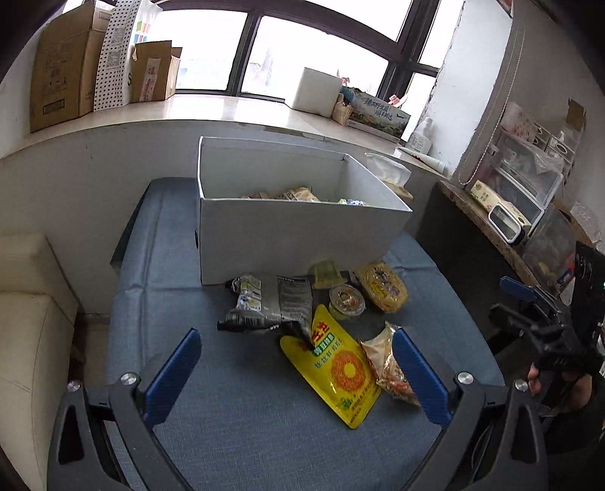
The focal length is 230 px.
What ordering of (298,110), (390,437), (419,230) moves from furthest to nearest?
1. (419,230)
2. (298,110)
3. (390,437)

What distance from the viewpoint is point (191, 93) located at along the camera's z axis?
0.666 meters

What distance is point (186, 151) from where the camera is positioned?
0.400 m

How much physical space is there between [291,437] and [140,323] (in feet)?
0.632

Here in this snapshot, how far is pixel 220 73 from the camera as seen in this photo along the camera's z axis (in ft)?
2.217

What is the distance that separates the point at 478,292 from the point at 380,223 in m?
1.194

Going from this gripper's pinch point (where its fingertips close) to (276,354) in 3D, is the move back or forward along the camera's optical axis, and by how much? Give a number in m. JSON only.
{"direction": "forward", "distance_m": 0.101}

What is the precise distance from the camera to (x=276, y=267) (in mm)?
290

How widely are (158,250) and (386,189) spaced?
0.361 m

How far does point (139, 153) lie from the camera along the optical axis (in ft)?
1.177

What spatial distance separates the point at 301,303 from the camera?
236 mm

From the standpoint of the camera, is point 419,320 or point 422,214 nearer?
point 419,320

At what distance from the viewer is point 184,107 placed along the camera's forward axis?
0.437 metres

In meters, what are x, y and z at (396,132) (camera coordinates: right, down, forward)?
(0.421, -0.555, 0.820)

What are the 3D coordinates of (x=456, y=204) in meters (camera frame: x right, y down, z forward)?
(0.511, -0.185, 0.610)

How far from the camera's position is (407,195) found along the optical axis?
0.500 m

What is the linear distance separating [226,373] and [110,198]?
0.484 meters

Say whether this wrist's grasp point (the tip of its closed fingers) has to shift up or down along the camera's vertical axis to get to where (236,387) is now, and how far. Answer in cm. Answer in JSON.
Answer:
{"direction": "down", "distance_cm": 8.5}

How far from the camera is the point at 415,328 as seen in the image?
0.310 meters

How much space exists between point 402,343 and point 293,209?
171 millimetres

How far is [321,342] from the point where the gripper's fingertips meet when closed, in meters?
0.111

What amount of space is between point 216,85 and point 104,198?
2.227ft

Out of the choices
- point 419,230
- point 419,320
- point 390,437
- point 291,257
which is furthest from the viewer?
point 419,230

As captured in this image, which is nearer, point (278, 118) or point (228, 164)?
point (228, 164)

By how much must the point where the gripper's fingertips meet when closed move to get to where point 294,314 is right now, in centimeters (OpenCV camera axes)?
(-0.4, 1.5, 8.6)

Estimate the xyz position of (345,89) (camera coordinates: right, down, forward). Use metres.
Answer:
(0.178, -0.653, 0.689)

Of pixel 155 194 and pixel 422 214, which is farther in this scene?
pixel 422 214
